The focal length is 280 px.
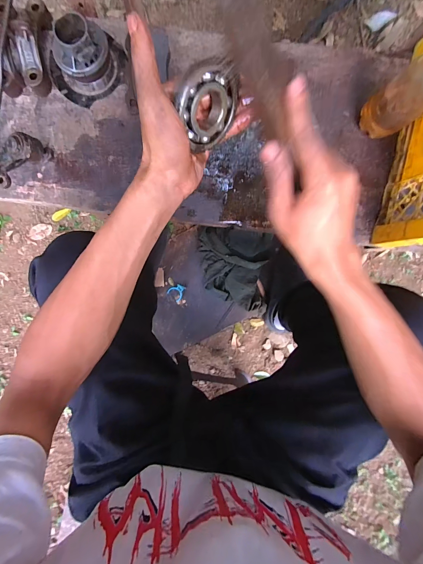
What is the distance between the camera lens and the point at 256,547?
0.721 feet

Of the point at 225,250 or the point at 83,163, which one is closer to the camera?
the point at 83,163

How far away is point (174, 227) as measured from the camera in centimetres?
81.8

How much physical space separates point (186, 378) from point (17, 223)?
0.71 metres

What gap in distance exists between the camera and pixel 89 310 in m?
0.27

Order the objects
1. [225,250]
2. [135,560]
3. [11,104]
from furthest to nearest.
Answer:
[225,250]
[11,104]
[135,560]

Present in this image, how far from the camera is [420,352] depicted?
0.31m

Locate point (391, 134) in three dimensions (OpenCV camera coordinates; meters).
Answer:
(0.259, -0.217, 0.427)

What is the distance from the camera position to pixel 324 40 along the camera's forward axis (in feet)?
2.72

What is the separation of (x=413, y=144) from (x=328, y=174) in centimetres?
28.7

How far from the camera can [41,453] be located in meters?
0.22

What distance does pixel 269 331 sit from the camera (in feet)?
2.85

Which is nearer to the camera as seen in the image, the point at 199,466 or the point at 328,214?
the point at 328,214

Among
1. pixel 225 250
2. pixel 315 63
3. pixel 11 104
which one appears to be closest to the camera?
pixel 11 104

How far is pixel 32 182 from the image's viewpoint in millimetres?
397

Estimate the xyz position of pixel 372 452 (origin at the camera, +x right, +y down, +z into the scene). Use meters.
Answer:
(0.204, 0.219, 0.389)

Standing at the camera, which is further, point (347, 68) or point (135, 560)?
point (347, 68)

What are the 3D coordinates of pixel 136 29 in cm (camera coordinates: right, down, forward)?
(-5.6, -18.5, 19.2)

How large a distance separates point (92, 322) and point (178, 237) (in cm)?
57.9

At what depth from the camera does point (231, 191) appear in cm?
43.1

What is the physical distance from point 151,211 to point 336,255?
18.3cm

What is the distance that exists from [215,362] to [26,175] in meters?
0.69
